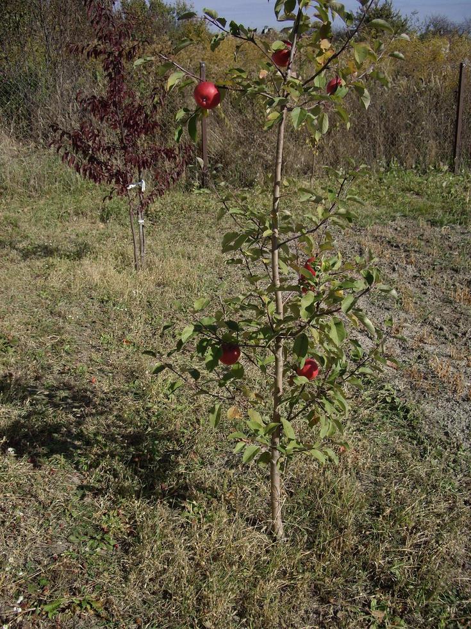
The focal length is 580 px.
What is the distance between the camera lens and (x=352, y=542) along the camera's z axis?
7.70 ft

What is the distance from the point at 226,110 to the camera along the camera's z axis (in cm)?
888

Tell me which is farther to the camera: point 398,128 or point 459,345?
point 398,128

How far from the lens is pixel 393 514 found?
252 centimetres

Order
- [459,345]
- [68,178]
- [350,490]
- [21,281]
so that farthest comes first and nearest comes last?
[68,178], [21,281], [459,345], [350,490]

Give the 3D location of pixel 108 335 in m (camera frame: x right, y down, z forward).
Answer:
(-0.88, 0.15, 4.03)

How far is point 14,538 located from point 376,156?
7899 mm

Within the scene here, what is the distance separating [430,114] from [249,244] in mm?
7955

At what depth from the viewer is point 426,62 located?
448 inches

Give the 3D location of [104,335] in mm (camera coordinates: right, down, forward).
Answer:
(-908, 145, 4012)

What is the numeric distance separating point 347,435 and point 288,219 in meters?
1.31

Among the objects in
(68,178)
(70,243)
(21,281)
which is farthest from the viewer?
(68,178)

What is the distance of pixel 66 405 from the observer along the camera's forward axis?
10.5 ft

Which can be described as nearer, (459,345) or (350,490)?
(350,490)

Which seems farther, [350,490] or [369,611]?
[350,490]

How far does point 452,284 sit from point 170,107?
5.64 meters

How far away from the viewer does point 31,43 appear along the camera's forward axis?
9.98m

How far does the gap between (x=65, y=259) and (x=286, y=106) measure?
3.85m

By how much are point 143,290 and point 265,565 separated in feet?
9.29

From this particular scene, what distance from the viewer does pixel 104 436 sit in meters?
2.97

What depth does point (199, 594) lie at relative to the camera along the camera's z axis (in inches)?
83.4

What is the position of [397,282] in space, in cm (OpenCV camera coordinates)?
(143, -29, 510)

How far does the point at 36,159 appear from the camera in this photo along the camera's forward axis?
318 inches
